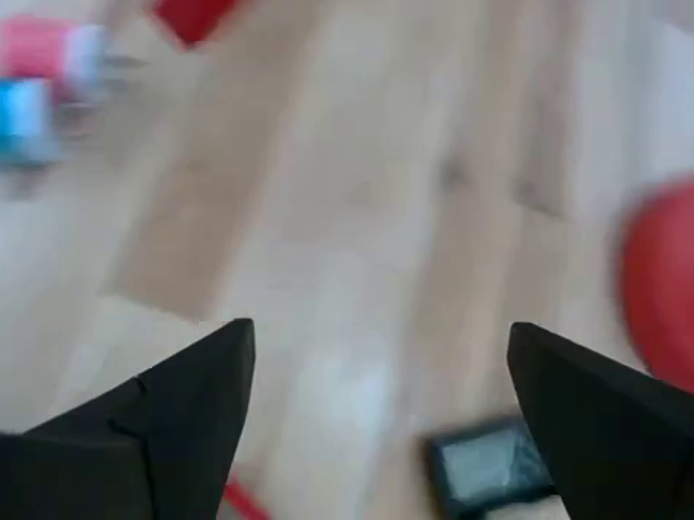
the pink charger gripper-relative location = 5.2 inches to the left; 2.7 inches up; 4.6 inches forward
